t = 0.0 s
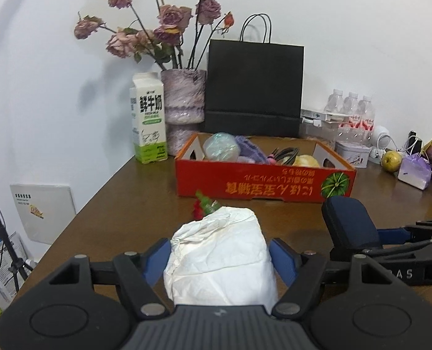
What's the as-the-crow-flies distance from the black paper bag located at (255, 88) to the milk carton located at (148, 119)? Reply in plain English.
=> Around 11.0 in.
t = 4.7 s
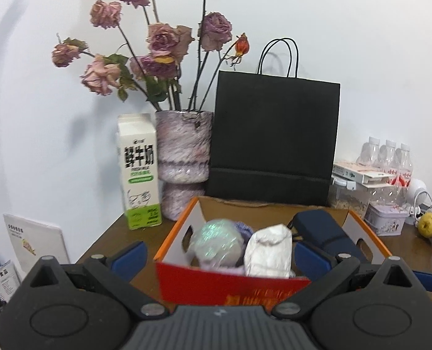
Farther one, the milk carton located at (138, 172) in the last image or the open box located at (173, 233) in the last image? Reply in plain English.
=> The milk carton, I'd say.
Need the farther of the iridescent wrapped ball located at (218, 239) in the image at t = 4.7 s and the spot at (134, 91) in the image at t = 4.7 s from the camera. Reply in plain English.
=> I think the spot at (134, 91) in the image at t = 4.7 s.
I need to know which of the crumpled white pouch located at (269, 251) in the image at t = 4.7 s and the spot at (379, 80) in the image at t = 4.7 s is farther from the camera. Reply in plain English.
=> I think the spot at (379, 80) in the image at t = 4.7 s.
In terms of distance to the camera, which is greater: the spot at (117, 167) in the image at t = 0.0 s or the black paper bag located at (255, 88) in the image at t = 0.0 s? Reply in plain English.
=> The spot at (117, 167) in the image at t = 0.0 s, it's more distant.
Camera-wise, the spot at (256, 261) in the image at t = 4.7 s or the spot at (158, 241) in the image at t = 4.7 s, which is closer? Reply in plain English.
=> Looks like the spot at (256, 261) in the image at t = 4.7 s.
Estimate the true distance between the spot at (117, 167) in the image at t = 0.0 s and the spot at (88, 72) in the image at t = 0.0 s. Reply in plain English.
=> approx 13.9 in
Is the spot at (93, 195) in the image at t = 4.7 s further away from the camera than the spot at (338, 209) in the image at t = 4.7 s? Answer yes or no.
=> Yes
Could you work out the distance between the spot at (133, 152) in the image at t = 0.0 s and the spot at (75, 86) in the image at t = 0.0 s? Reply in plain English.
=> approx 13.1 in
